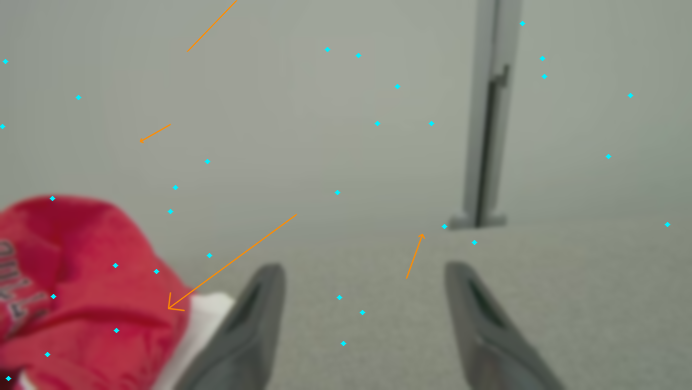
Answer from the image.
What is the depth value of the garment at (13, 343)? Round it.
0.21 m.
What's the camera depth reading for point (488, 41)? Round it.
0.68 m.
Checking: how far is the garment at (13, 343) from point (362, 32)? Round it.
0.60 m.
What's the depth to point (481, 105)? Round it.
0.71 m.
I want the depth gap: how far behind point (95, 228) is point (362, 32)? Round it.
0.38 m.
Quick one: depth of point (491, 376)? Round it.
0.07 m.
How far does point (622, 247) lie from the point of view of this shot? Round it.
0.38 m.
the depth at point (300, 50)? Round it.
0.68 m.
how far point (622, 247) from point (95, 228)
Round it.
0.46 m.
